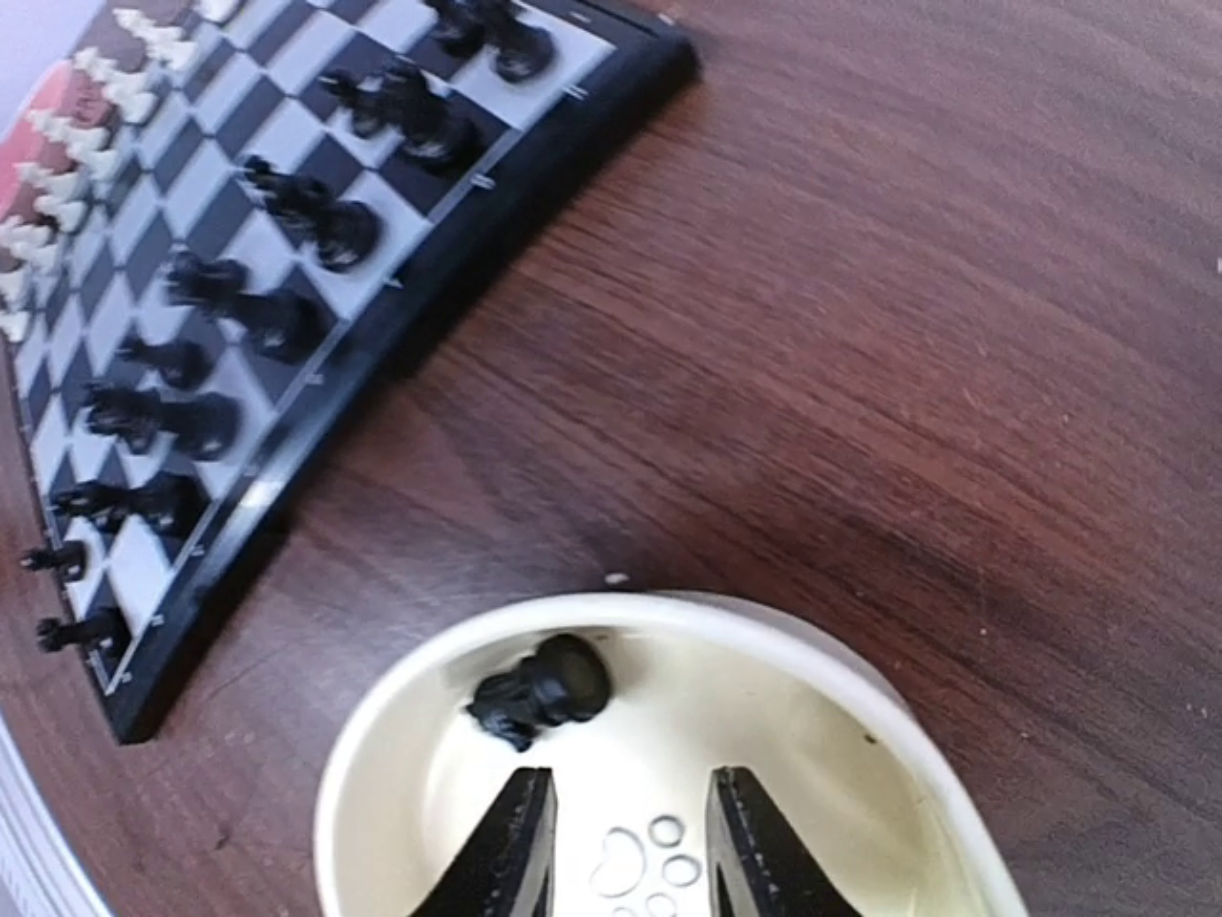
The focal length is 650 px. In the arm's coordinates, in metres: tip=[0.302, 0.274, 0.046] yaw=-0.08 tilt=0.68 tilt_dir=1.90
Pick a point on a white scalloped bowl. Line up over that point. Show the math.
White scalloped bowl: pixel (722, 679)
Spot straight below the gripper: (671, 759)
Error right in the picture ≈ 0.010 m
Error up in the picture ≈ 0.016 m
Picture right, in the arm's axes = (cos(yaw), sin(yaw)) = (cos(-0.08), sin(-0.08)) = (0.997, -0.080)
Picture up, in the arm's axes = (-sin(yaw), cos(yaw)) = (0.080, 0.997)
Move = error right × picture right + error up × picture up = 0.010 × (0.997, -0.080) + 0.016 × (0.080, 0.997) = (0.011, 0.015) m
Goal = tip + move = (0.302, 0.274) + (0.011, 0.015) = (0.313, 0.289) m
Distance to move = √(0.011² + 0.015²) = 0.019 m
Already lined up (within 0.02 m)? 0.019 < 0.02, so yes
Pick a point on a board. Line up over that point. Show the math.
Board: pixel (249, 96)
Spot straight below the gripper: (671, 759)
Error right in the picture ≈ -0.146 m
Error up in the picture ≈ 0.202 m
Picture right, in the arm's axes = (cos(yaw), sin(yaw)) = (cos(-0.08), sin(-0.08)) = (0.997, -0.080)
Picture up, in the arm's axes = (-sin(yaw), cos(yaw)) = (0.080, 0.997)
Move = error right × picture right + error up × picture up = -0.146 × (0.997, -0.080) + 0.202 × (0.080, 0.997) = (-0.129, 0.213) m
Goal = tip + move = (0.302, 0.274) + (-0.129, 0.213) = (0.173, 0.487) m
Distance to move = √((-0.129)² + 0.213²) = 0.249 m
Already lined up (within 0.02 m)? 0.249 ≥ 0.02, so no
